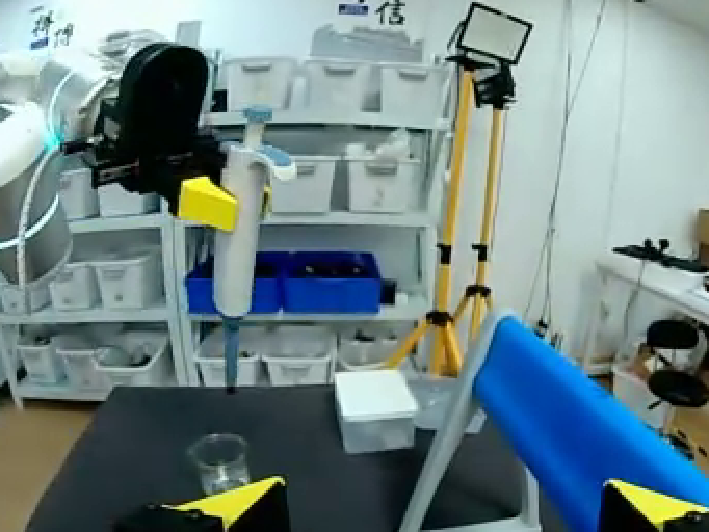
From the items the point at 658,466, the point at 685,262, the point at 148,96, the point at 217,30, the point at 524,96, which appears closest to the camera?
the point at 658,466

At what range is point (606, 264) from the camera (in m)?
2.13

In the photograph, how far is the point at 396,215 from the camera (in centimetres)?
182.1

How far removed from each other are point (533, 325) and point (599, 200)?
927 millimetres

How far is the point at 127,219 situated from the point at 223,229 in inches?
69.95

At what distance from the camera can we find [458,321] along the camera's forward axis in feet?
7.49

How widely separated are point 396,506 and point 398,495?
0.81 inches

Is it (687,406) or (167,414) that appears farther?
(687,406)

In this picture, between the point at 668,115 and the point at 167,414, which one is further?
the point at 668,115

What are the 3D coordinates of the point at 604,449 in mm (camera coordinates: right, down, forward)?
(121, 89, 176)

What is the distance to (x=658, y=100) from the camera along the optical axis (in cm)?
233.3

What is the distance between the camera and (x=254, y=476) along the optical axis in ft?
1.70

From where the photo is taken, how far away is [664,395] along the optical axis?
1.48 metres

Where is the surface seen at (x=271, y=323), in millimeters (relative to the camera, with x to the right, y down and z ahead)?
(-429, 279, 2208)

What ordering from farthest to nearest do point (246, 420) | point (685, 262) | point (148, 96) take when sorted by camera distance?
1. point (685, 262)
2. point (246, 420)
3. point (148, 96)

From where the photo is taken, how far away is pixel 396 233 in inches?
93.96

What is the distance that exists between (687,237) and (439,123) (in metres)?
2.24

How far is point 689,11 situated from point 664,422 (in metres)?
2.76

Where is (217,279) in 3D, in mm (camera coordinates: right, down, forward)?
(-98, 7, 304)

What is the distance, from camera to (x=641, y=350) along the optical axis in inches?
75.10

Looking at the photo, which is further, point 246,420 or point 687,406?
point 687,406

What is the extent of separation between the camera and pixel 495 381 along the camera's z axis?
1.004 ft

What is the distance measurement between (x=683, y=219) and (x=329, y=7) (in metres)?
2.75
